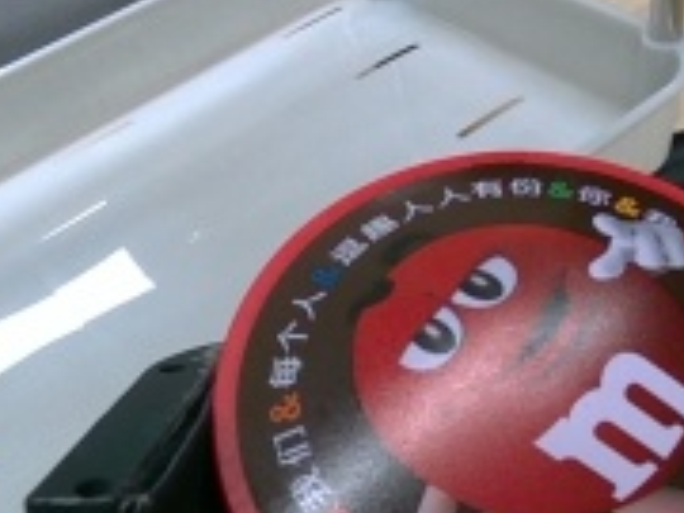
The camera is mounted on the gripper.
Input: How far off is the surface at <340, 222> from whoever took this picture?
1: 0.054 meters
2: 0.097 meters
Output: 2
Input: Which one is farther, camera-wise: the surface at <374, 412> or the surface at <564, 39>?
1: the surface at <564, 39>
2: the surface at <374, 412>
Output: 1
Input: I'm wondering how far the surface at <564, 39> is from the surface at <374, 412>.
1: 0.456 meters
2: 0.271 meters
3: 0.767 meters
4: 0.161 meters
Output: 2
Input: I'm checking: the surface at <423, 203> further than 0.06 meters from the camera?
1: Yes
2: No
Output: 1
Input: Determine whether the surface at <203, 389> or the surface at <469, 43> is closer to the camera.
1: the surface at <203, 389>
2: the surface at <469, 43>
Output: 1
